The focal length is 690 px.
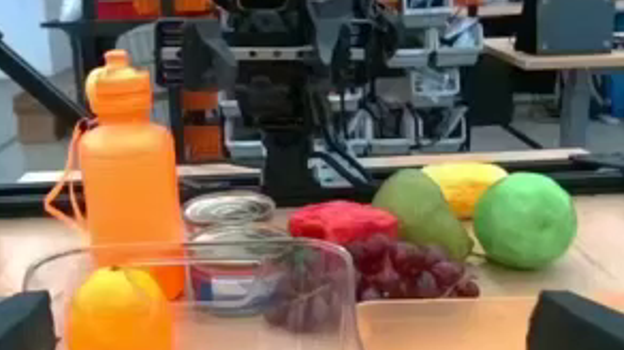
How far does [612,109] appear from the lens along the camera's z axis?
12.274ft

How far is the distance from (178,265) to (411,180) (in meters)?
0.218

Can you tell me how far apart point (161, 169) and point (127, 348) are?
0.465 ft

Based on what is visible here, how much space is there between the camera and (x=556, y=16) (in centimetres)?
227.1

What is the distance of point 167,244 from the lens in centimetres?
47.8

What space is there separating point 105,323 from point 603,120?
3.738 meters

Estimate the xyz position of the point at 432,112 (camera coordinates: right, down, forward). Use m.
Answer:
(0.387, -0.206, 2.365)

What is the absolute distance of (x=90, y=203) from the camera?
49.5cm

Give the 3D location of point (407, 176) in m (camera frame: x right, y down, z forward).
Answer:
(0.079, 0.001, 0.613)

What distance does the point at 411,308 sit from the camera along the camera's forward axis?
392 millimetres

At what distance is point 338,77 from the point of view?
0.587 meters

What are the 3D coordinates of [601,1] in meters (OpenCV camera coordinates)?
(0.875, -0.533, 2.265)

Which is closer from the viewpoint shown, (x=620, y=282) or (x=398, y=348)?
(x=398, y=348)

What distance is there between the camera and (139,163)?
486 mm

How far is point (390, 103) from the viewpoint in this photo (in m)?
2.333

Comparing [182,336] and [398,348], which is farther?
[182,336]

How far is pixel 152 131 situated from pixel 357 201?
29.7 centimetres

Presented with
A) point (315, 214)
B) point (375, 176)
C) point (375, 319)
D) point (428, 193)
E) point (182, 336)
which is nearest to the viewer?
point (375, 319)

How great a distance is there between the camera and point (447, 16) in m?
2.248

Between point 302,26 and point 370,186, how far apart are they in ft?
0.688

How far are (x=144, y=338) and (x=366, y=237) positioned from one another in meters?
0.188

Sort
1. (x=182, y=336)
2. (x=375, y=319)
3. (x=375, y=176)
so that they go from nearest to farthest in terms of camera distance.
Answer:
(x=375, y=319)
(x=182, y=336)
(x=375, y=176)

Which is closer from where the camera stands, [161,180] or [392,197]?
[161,180]
